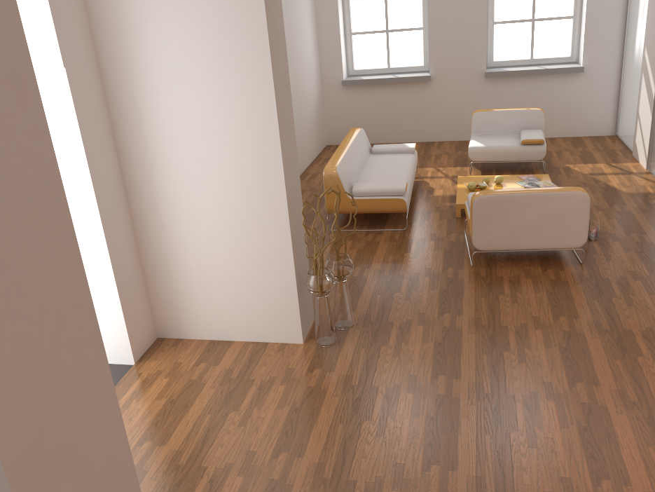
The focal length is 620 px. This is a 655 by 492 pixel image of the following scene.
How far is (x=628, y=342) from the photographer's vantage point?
4040mm

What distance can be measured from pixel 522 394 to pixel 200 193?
92.9 inches

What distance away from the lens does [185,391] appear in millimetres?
3939

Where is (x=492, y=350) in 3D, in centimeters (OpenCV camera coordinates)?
(108, 69, 408)

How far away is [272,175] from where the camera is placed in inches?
154

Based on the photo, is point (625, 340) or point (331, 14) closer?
point (625, 340)

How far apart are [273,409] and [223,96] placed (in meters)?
1.91

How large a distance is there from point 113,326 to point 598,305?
3.43 m

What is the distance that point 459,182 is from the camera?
23.0ft

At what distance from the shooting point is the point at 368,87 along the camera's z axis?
9468 millimetres

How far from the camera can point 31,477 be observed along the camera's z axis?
1663mm

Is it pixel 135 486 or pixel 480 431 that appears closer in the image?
pixel 135 486

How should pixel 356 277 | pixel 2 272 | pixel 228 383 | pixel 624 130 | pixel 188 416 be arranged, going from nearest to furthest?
pixel 2 272
pixel 188 416
pixel 228 383
pixel 356 277
pixel 624 130

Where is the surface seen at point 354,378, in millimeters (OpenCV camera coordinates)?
(172, 837, 3916)

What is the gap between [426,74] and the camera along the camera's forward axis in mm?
9246

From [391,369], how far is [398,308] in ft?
2.68

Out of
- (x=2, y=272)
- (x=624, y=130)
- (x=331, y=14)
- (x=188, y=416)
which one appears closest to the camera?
(x=2, y=272)

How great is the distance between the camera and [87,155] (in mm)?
3753

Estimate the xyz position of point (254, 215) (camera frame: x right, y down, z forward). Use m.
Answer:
(-0.48, -0.20, 4.05)

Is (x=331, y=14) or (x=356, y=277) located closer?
(x=356, y=277)

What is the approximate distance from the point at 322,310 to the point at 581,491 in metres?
1.92

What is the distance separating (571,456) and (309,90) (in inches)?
268

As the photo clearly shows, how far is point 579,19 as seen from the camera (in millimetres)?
8818
